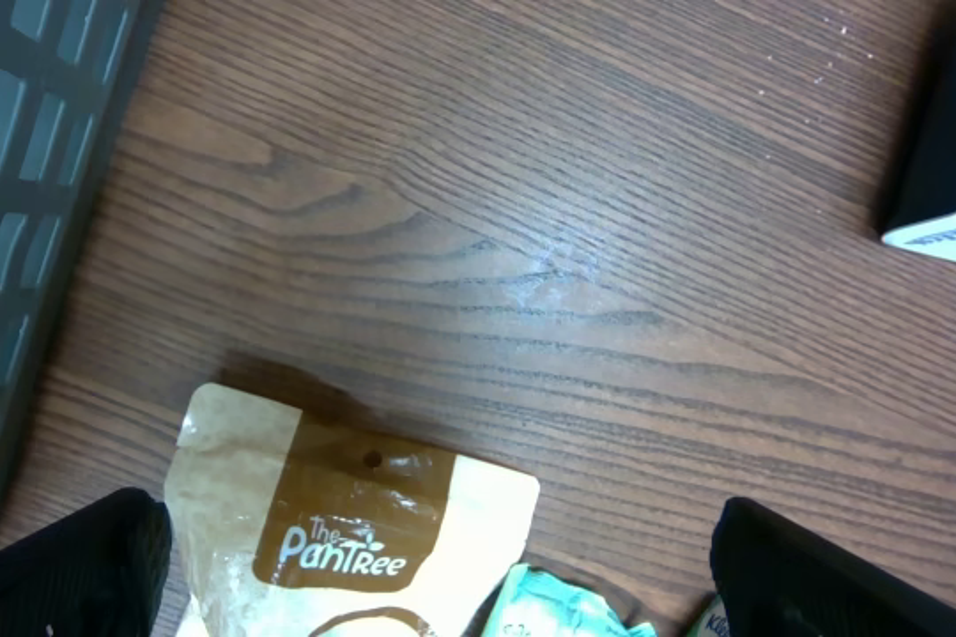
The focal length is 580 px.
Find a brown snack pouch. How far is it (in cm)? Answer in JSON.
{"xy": [351, 528], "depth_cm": 22.7}
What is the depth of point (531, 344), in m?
0.258
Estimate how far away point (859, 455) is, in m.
0.273
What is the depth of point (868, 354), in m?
0.268
